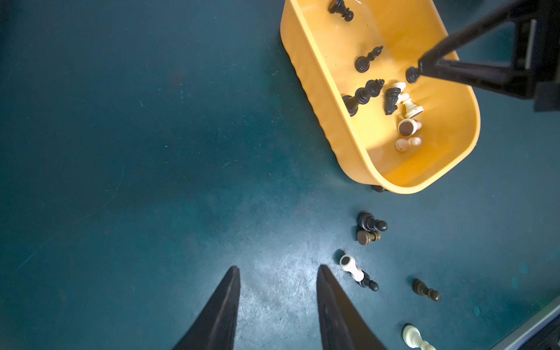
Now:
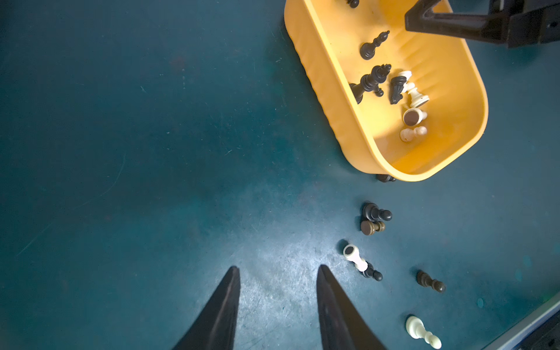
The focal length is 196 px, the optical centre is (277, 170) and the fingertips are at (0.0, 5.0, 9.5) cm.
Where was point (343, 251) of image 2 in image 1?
[339, 261]
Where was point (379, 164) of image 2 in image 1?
[372, 176]
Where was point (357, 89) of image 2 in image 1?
[352, 102]
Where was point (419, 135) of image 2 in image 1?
[414, 146]
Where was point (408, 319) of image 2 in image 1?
[405, 328]
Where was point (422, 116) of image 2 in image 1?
[416, 127]
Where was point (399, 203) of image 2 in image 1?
[395, 212]
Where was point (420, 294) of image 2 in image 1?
[417, 303]
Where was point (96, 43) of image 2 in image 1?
[96, 59]
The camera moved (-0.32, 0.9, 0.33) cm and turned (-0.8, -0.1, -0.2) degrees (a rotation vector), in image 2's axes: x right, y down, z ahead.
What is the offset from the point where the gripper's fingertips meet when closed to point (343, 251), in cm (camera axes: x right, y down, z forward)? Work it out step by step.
Match in image 1: (339, 261)
Lens distortion: small
Corrected for the turn = (339, 261) rotated by (0.8, 0.1, 0.2) degrees = (339, 258)
Shift in y = 258 - 251 = 7 px, too small to triangulate
Depth by eye ≈ 22.6 cm
Right of the camera ≈ 7.5 cm
Down from the camera ≈ 8.7 cm
From the fingertips = (right, down, depth) - fingertips = (7.5, 8.7, 22.6) - (0.0, 5.0, 9.5) = (7.5, 3.7, 13.1) cm
Is that point where the fingertips would close? no
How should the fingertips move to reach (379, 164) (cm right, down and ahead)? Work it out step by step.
Match in image 1: (372, 176)
Lens distortion: small, but non-square pixels can throw off triangulation
Depth by eye ≈ 17.3 cm
Right of the camera = (x - centre x) · depth / focal length = (379 - 277) · 17.3 / 196 = 9.0 cm
Down from the camera = (y - centre y) · depth / focal length = (164 - 170) · 17.3 / 196 = -0.5 cm
From the fingertips = (right, down, depth) - fingertips = (9.0, -0.5, 17.3) - (0.0, 5.0, 9.5) = (9.0, -5.5, 7.8) cm
Is that point where the fingertips would close? no
